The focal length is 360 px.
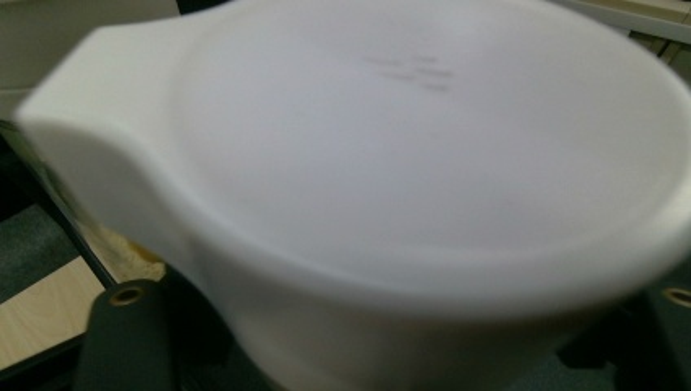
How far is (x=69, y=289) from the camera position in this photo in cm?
48.8

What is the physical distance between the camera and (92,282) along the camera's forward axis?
1.618 feet

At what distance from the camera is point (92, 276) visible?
501mm

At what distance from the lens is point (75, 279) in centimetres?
49.8

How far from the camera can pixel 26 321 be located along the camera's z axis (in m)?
0.46

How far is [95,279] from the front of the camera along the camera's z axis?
1.630 feet

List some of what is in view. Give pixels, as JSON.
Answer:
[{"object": "white lid", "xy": [424, 163]}]
